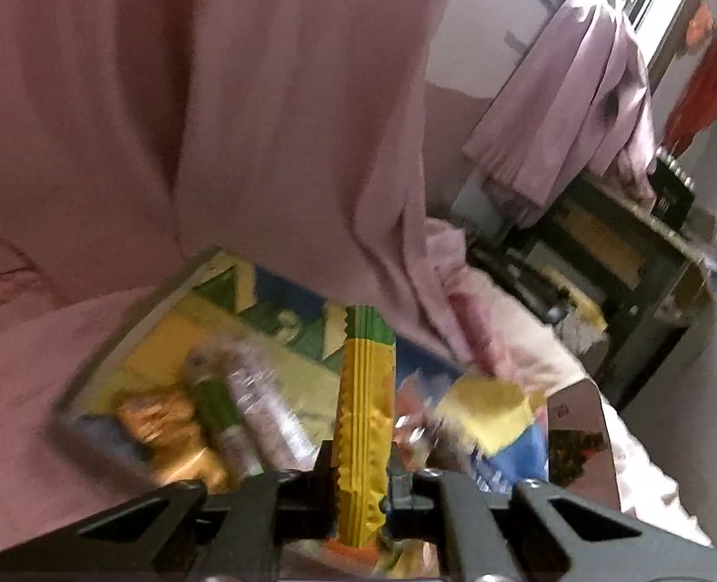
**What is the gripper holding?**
A narrow yellow packet with a green end

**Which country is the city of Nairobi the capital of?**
Kenya

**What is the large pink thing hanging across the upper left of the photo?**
It is a pink piece of cloth that looks like a curtain.

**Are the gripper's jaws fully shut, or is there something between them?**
The jaws are closed around an item, so they aren't fully shut.

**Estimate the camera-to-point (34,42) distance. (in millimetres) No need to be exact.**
269 millimetres

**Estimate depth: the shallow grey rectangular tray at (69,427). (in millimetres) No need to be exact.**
212 millimetres

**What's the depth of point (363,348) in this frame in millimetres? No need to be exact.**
112 millimetres

